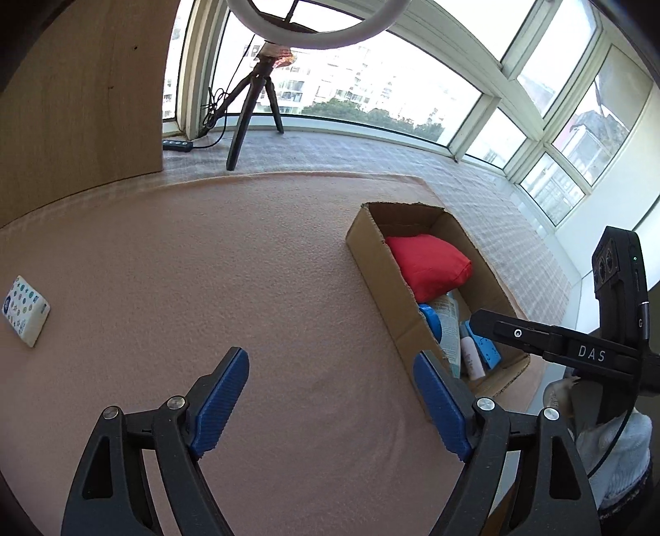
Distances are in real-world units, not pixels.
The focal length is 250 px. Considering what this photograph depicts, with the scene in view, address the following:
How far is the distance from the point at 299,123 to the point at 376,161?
0.20m

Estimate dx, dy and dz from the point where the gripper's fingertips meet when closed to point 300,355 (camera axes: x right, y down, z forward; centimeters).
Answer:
(-2.8, 3.3, 9.4)

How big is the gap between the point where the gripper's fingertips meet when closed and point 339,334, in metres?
0.12

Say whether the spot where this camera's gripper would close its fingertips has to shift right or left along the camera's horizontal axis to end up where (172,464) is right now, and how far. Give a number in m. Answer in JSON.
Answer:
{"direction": "left", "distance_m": 0.041}

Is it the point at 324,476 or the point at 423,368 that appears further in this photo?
the point at 324,476

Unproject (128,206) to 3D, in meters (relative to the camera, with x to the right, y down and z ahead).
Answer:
(-0.266, -0.098, 0.244)

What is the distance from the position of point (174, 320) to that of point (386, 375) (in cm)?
21.2

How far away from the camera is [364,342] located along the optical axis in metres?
0.25

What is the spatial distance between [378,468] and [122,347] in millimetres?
255

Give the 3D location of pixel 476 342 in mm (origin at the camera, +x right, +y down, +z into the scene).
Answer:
(189, 79, 285)

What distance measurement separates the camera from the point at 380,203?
295 millimetres

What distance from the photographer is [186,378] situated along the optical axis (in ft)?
0.58

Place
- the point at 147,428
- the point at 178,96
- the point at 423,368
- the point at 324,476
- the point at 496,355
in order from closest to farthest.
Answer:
the point at 147,428
the point at 423,368
the point at 324,476
the point at 496,355
the point at 178,96

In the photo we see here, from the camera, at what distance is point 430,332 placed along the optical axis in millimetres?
209

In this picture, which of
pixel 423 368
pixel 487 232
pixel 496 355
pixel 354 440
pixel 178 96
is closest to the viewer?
pixel 423 368

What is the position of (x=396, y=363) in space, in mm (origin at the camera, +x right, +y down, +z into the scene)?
(69, 87, 252)

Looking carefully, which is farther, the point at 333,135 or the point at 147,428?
the point at 333,135

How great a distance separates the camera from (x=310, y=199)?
1.168 feet

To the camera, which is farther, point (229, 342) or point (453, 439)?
point (229, 342)

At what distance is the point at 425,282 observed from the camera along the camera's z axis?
0.798 ft

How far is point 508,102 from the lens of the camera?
602 mm

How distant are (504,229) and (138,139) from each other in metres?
0.86

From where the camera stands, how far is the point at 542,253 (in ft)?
2.21

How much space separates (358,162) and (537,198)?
53.22 inches

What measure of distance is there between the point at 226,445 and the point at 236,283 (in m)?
0.15

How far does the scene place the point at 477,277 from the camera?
12.66 inches

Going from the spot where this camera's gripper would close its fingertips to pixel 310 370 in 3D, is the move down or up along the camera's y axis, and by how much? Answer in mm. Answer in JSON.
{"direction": "down", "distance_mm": 46}
